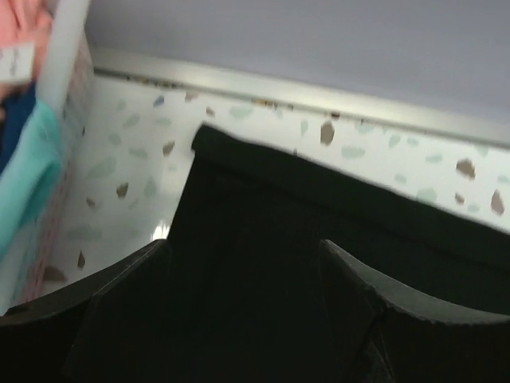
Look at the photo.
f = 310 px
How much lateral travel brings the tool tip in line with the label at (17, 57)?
I need to move sideways to line up with the label at (17, 57), and the move is 10.0 centimetres to the left.
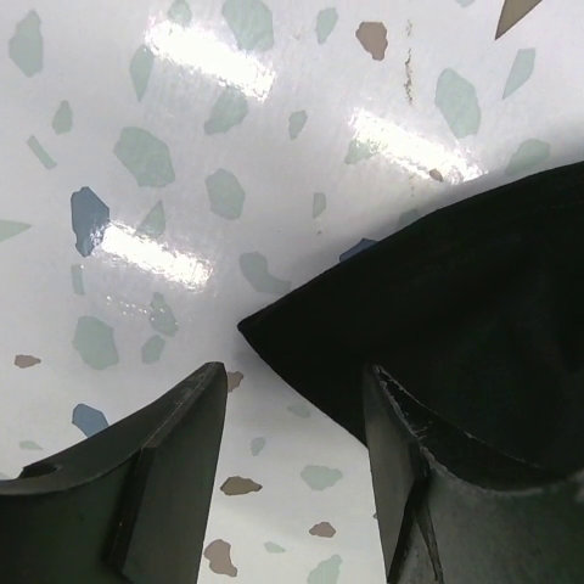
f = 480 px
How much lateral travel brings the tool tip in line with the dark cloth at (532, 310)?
I need to move sideways to line up with the dark cloth at (532, 310), and the move is 7.8 centimetres to the right.
